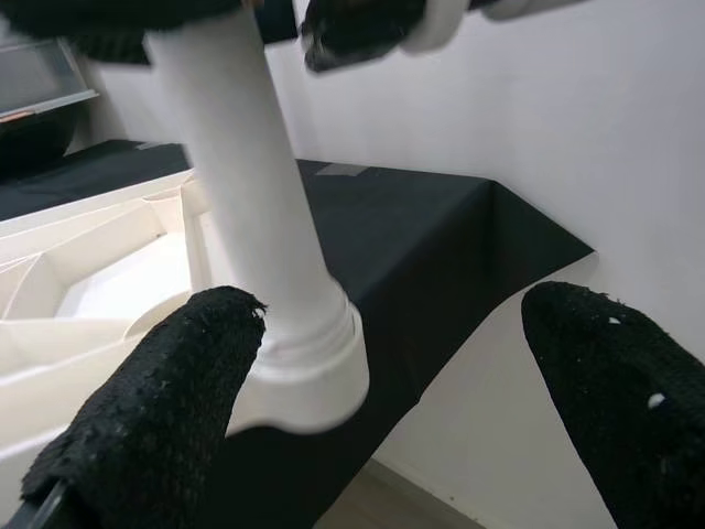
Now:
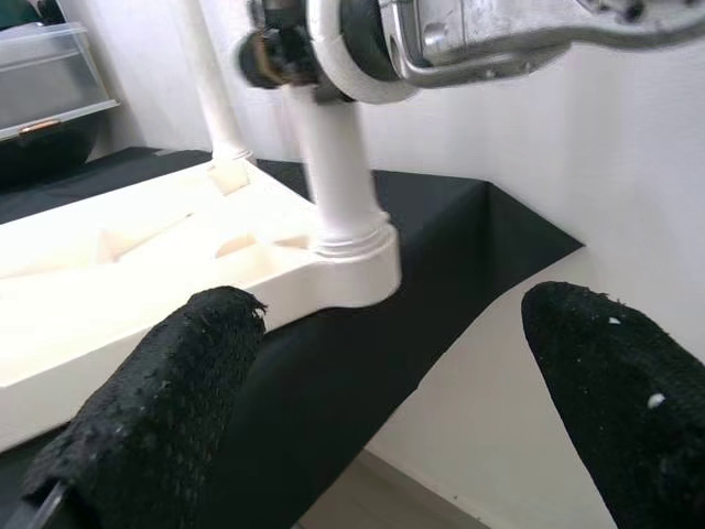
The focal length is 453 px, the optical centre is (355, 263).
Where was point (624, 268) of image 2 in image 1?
[635, 274]
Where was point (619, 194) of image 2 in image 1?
[633, 196]
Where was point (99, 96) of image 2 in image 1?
[76, 86]
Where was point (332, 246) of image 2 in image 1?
moved
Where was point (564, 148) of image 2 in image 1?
[575, 147]
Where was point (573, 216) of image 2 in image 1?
[582, 219]
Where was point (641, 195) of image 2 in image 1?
[657, 198]
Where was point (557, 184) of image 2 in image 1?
[566, 185]
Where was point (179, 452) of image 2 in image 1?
on the gripper
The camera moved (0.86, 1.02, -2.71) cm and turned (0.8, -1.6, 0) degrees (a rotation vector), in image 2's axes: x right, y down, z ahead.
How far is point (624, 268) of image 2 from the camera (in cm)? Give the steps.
In image 1: (635, 274)
Lens distortion: small
With the camera's turn undone = (635, 274) rotated by (-0.8, 1.6, 0) degrees = (653, 281)
Disparity in x = 653 - 624 = 29 px
Pixels from centre = 653 - 355 = 298 px
Depth = (focal length * move right - pixels from centre * move ahead) / disparity = (453 * 0.86 - 298 * (-2.71)) / 29 = (389.58 - (-807.58)) / 29 = 1197.16 / 29 = 41.3 cm
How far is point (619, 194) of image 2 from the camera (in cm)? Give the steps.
In image 1: (633, 196)
Lens distortion: small
With the camera's turn undone = (633, 196) rotated by (-0.8, 1.6, 0) degrees = (650, 201)
Disparity in x = 650 - 619 = 31 px
Pixels from centre = 650 - 355 = 295 px
Depth = (focal length * move right - pixels from centre * move ahead) / disparity = (453 * 0.86 - 295 * (-2.71)) / 31 = (389.58 - (-799.45)) / 31 = 1189.03 / 31 = 38.4 cm
